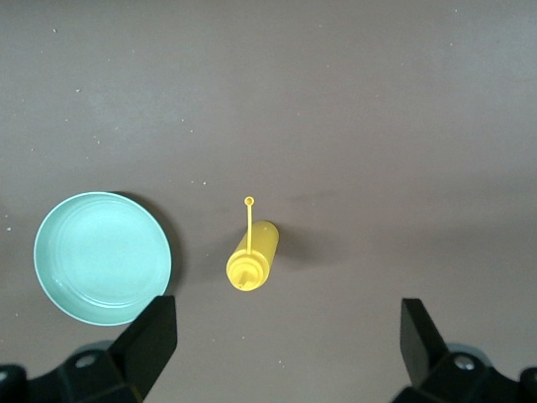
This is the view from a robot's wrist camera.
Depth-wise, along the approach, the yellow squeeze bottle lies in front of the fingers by 9.5 inches.
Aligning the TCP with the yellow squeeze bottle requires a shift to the left.
